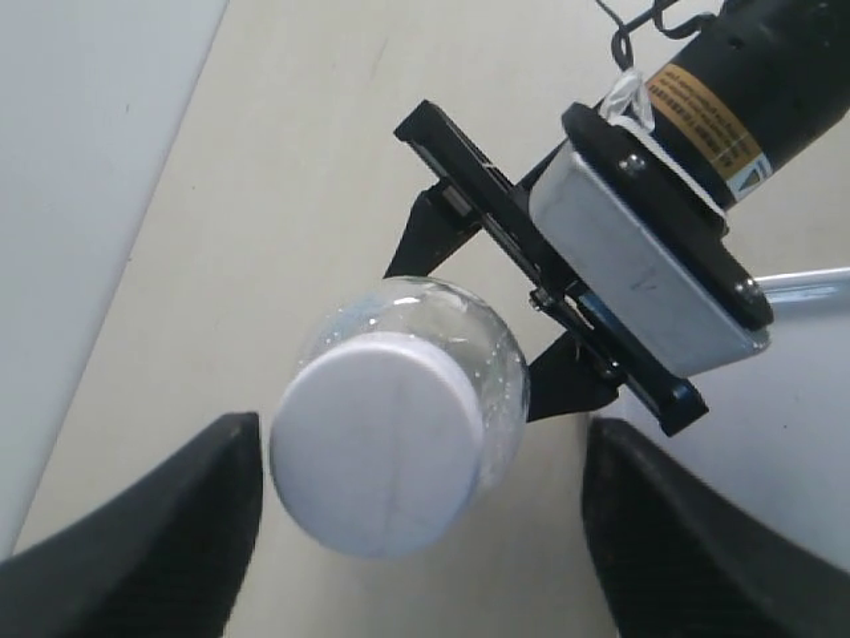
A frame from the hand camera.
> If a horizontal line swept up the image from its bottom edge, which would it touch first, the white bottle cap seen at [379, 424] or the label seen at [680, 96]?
The white bottle cap.
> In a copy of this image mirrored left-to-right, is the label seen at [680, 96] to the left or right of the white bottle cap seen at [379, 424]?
Left.
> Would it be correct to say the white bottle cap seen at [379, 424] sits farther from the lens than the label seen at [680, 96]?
No.
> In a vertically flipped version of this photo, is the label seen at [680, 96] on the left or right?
Right.
